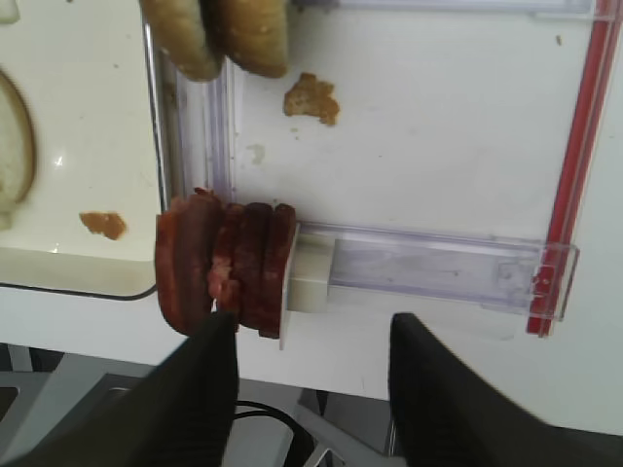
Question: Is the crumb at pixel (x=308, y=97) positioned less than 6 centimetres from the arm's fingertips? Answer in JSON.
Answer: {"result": false}

